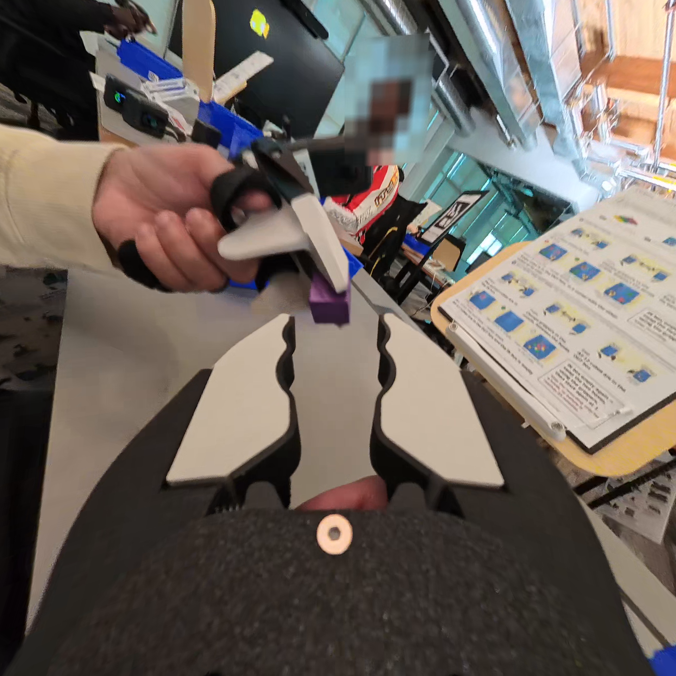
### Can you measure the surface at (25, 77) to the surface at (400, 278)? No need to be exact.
roughly 115 in

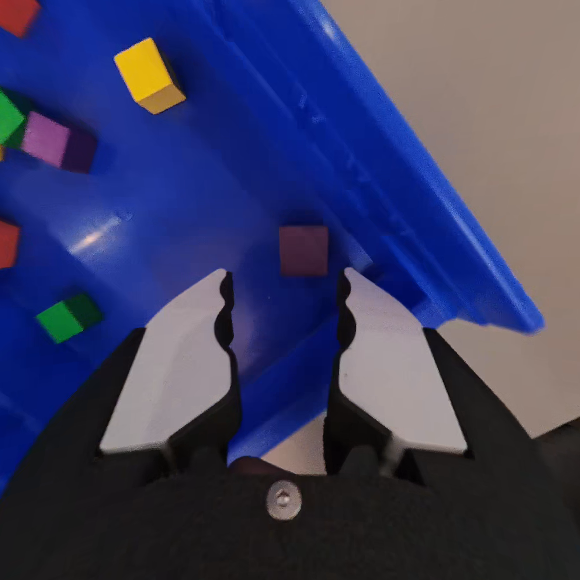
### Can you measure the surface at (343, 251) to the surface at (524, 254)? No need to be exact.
roughly 4 in

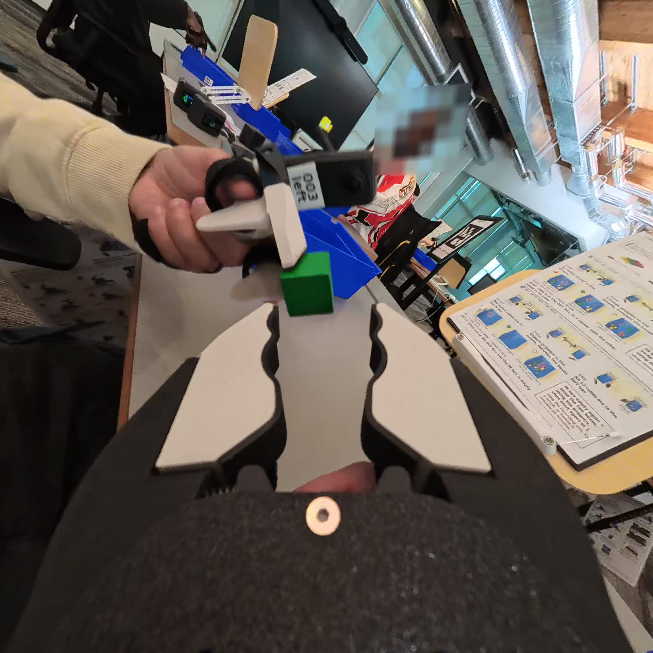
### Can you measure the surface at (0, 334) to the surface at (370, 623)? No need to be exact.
roughly 18 in

